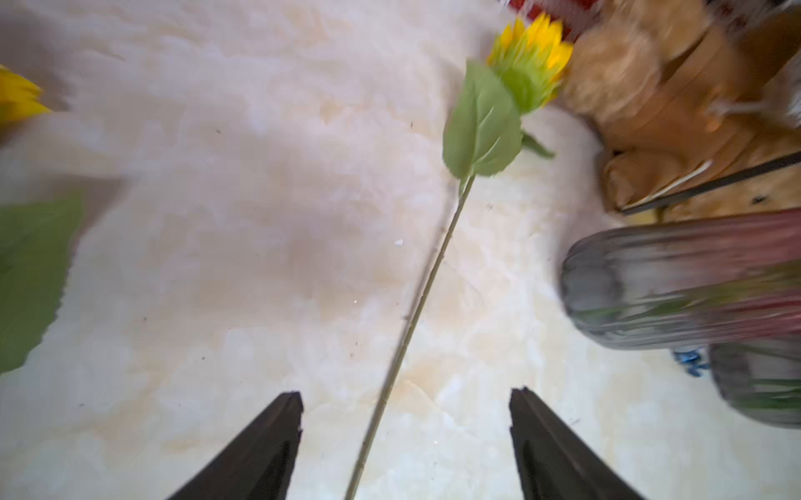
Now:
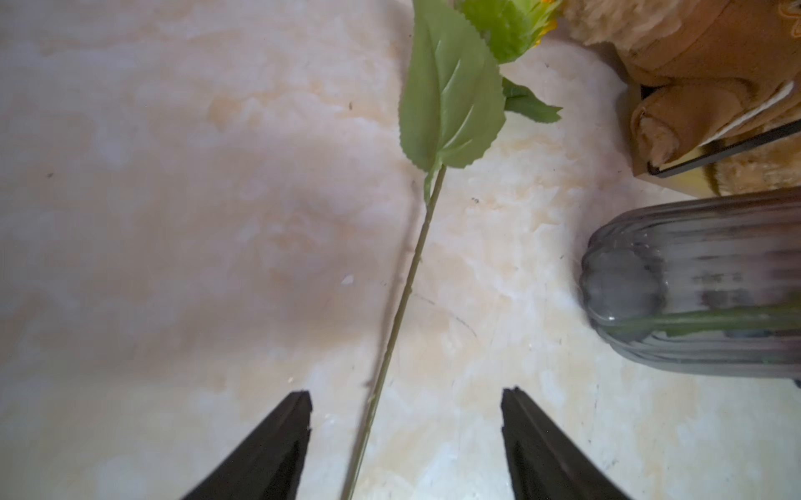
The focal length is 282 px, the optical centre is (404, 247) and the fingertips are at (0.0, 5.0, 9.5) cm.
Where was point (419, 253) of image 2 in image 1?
[451, 233]
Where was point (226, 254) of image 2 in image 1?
[322, 207]
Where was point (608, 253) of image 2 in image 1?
[582, 257]
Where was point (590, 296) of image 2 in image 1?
[568, 289]
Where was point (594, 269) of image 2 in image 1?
[572, 268]
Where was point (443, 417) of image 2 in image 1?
[456, 355]
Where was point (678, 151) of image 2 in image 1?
[634, 196]
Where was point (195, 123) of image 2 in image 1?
[310, 116]
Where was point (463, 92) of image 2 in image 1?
[493, 127]
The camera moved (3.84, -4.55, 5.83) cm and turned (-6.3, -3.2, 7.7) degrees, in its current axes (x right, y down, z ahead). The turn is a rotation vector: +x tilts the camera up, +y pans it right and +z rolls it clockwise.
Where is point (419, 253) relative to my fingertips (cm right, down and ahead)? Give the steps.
In image 1: (451, 233)
Lens distortion: small
Corrected for the turn = (451, 233) rotated by (6.3, 3.2, -7.7) degrees = (464, 194)
Parallax in y = 194 - 253 = -59 px
Pixels from centre = 194 - 247 = -53 px
Depth = (focal length × move down - pixels from centre × move ahead) / parallax = (282 × (-4.55) - (-53) × 5.83) / (-59) = (-1283.1 - (-308.99)) / (-59) = -974.11 / (-59) = 16.5 cm
Right of the camera = (x - centre x) × depth / focal length = (419 - 404) × 16.5 / 282 = 0.9 cm
Down from the camera = (y - centre y) × depth / focal length = (253 - 247) × 16.5 / 282 = 0.4 cm
From the fingertips = (right, down, depth) - fingertips = (0.9, 0.4, 16.5) - (0.0, 5.0, 9.5) = (0.9, -4.6, 7.0) cm
Would the fingertips close on that exact spot? no
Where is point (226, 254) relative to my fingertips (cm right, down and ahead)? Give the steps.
In image 1: (322, 207)
Lens distortion: small
Corrected for the turn = (322, 207) rotated by (6.3, 3.2, -7.7) degrees = (331, 186)
Parallax in x = 331 - 226 = 105 px
Pixels from centre = 331 - 404 = -73 px
Depth = (focal length × move right - pixels from centre × move ahead) / parallax = (282 × 3.84 - (-73) × 5.83) / 105 = (1082.88 - (-425.59)) / 105 = 1508.47 / 105 = 14.4 cm
Right of the camera = (x - centre x) × depth / focal length = (226 - 404) × 14.4 / 282 = -9.1 cm
Down from the camera = (y - centre y) × depth / focal length = (254 - 247) × 14.4 / 282 = 0.4 cm
From the fingertips = (right, down, depth) - fingertips = (-9.1, 0.4, 14.4) - (0.0, 5.0, 9.5) = (-9.1, -4.6, 4.9) cm
Would the fingertips close on that exact spot? no
